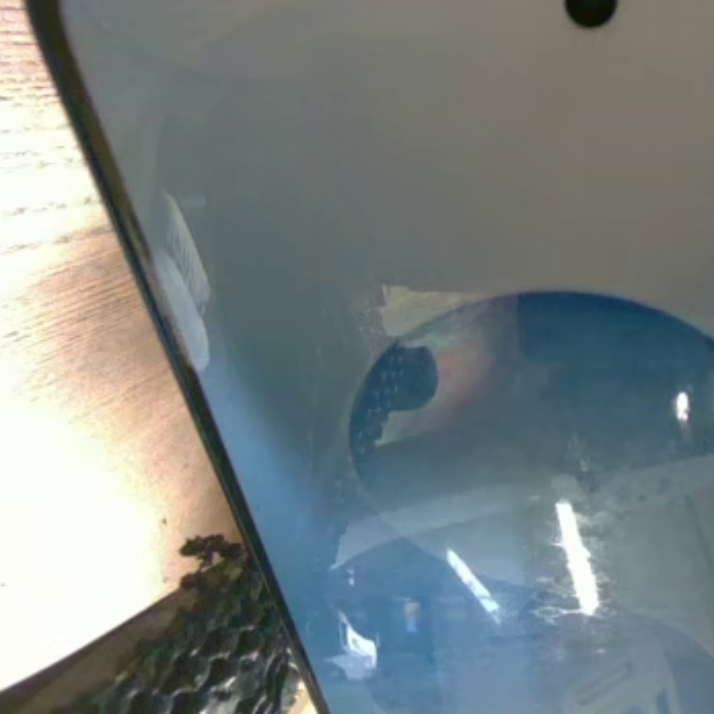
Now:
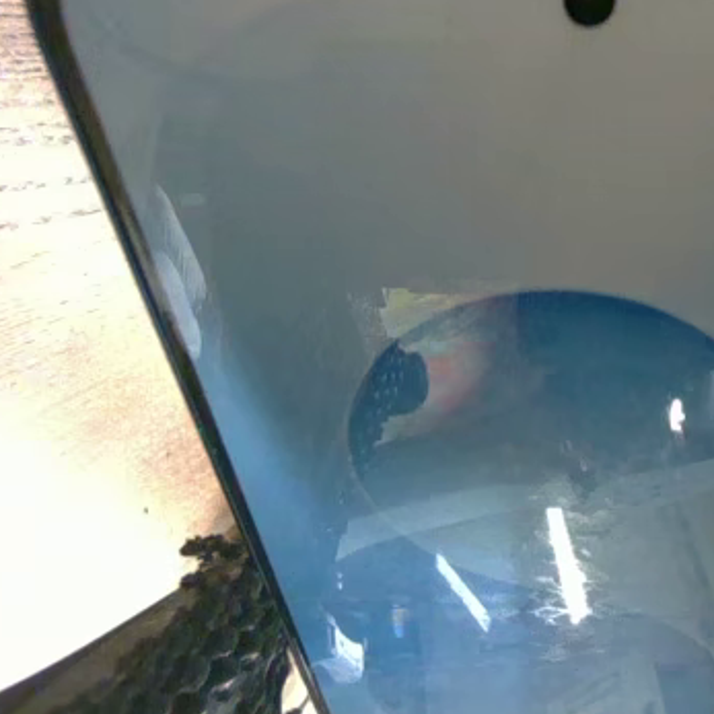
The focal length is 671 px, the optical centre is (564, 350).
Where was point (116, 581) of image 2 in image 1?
[135, 593]
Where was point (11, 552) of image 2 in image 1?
[33, 565]
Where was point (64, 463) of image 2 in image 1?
[84, 477]
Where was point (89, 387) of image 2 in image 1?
[108, 402]
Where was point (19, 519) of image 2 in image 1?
[41, 532]
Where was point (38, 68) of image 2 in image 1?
[57, 93]
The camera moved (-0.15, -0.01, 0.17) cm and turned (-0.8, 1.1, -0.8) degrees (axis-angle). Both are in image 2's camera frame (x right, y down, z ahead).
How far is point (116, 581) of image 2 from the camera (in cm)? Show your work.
Same point in image 1: (135, 593)
Lens distortion: small
Without the rotation = (135, 593) rotated by (0.8, -1.1, 0.8) degrees = (115, 579)
Disparity in y = 579 - 581 = -2 px, too small to triangulate
Estimated depth ≈ 30.6 cm
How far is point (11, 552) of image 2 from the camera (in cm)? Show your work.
Same point in image 1: (33, 565)
Lens distortion: too large to triangulate
Estimated depth ≈ 22.2 cm
